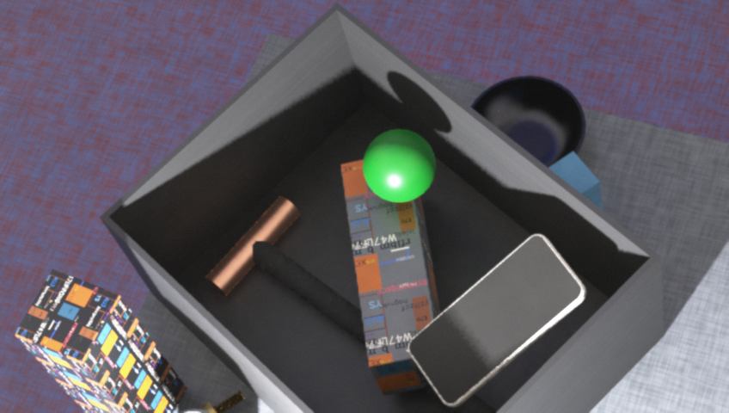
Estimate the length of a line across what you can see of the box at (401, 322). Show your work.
True span: about 17.7 cm
Edge pixels: (384, 199), (411, 389)
Span in the image = sqrt((411 - 384)^2 + (389 - 199)^2) = 192 px
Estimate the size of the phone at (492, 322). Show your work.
True span: about 15.7 cm
Edge pixels: (426, 378), (564, 262)
Span in the image = sqrt((564 - 426)^2 + (378 - 262)^2) = 180 px
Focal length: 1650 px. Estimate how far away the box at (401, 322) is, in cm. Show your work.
Depth = focal length * true span / span in the image = 1650 * 17.7 / 192 = 152.1 cm
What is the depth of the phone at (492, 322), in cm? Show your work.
Depth = focal length * true span / span in the image = 1650 * 15.7 / 180 = 143.9 cm
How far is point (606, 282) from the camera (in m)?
1.522
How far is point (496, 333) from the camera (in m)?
1.418
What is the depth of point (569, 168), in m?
1.552
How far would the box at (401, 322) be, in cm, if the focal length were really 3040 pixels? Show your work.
Depth = focal length * true span / span in the image = 3040 * 17.7 / 192 = 280.2 cm
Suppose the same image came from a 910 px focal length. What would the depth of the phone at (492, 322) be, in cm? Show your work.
Depth = focal length * true span / span in the image = 910 * 15.7 / 180 = 79.4 cm
